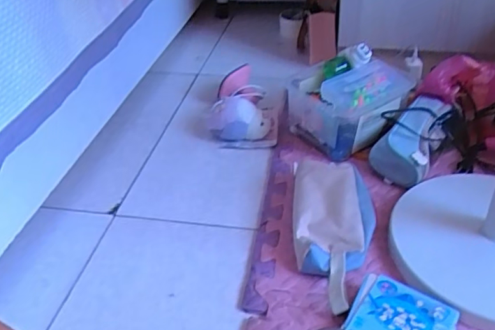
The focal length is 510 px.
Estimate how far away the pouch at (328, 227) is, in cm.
73.0
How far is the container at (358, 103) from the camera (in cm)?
92.6
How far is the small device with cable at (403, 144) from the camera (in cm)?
88.3
